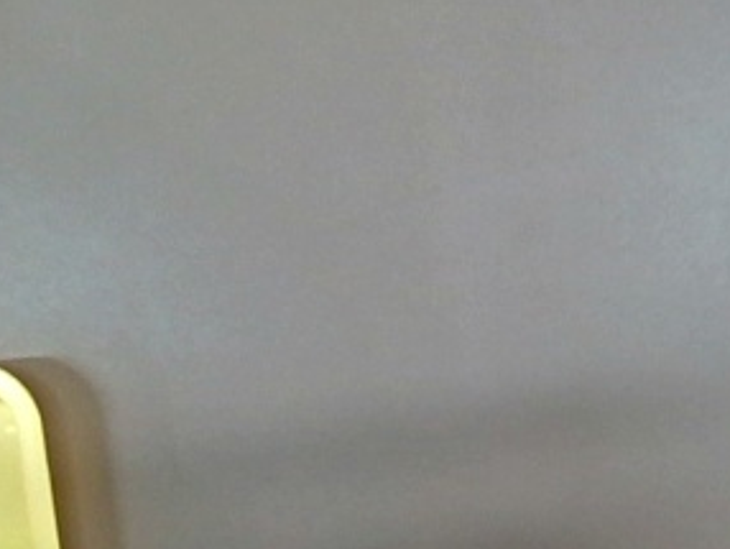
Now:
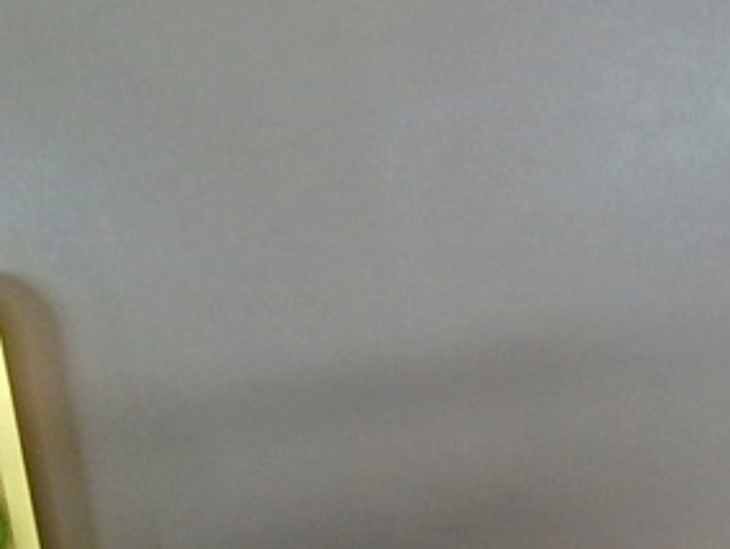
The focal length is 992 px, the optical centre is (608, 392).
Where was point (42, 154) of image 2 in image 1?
[92, 234]
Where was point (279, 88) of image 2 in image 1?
[339, 164]
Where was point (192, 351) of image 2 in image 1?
[241, 441]
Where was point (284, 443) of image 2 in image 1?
[336, 541]
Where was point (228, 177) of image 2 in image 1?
[283, 258]
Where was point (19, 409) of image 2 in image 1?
[58, 502]
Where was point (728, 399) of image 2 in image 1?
out of view
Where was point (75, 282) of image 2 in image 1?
[121, 367]
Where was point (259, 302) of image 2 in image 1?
[312, 390]
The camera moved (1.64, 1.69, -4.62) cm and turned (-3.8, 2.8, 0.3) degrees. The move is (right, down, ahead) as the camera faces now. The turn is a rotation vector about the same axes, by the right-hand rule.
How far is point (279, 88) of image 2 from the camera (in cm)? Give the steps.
Same point in image 1: (339, 164)
Lens distortion: small
Without the rotation = (339, 164) rotated by (3.8, -2.8, -0.3) degrees = (279, 91)
Disparity in y = 91 - 88 = 3 px, too small to triangulate
Estimated depth: about 55.3 cm
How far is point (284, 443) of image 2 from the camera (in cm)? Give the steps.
Same point in image 1: (336, 541)
Lens distortion: small
Without the rotation = (336, 541) rotated by (3.8, -2.8, -0.3) degrees = (286, 478)
Disparity in y = 478 - 443 = 35 px
Pixels from centre = 478 - 392 = 86 px
Depth = (focal length * move down - pixels from centre * move ahead) / disparity = (992 * 1.69 - 86 * (-4.62)) / 35 = (1676.48 - (-397.32)) / 35 = 2073.8 / 35 = 59.3 cm
